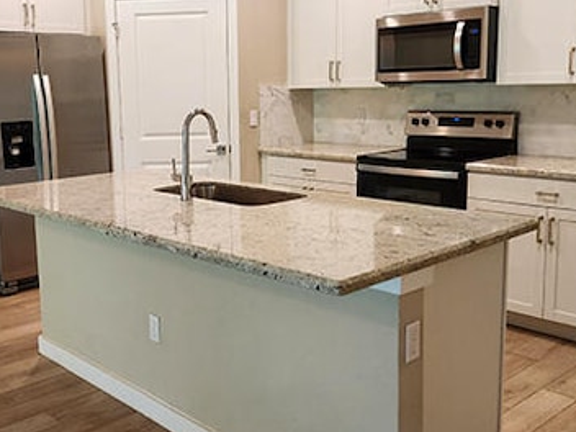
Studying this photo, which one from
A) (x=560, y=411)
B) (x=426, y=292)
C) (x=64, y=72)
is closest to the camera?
(x=426, y=292)

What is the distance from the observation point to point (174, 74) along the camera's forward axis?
15.7 feet

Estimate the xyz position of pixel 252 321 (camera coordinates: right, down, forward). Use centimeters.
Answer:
(-12, 36, 236)

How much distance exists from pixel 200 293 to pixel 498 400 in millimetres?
1104

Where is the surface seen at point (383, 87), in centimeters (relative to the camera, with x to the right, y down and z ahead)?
(66, -91, 489)

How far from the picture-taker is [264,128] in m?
5.06

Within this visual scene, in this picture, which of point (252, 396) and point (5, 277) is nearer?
point (252, 396)

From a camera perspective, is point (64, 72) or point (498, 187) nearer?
point (498, 187)

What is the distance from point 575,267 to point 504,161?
69cm

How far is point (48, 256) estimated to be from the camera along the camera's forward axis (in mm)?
3339

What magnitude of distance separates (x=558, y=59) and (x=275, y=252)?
254 cm

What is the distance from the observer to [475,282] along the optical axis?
231cm

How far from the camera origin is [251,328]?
2.37 m

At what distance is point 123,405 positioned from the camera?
2955mm

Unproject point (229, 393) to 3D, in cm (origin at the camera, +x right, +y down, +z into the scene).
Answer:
(-21, 64, 249)

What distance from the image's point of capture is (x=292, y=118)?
5.26 metres

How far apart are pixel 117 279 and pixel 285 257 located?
1.28 meters

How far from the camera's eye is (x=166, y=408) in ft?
9.08

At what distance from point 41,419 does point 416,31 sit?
119 inches

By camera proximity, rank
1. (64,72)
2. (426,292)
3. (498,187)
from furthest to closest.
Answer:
(64,72) → (498,187) → (426,292)

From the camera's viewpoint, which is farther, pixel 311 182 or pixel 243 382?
pixel 311 182

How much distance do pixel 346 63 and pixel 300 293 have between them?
294cm

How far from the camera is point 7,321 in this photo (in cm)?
398
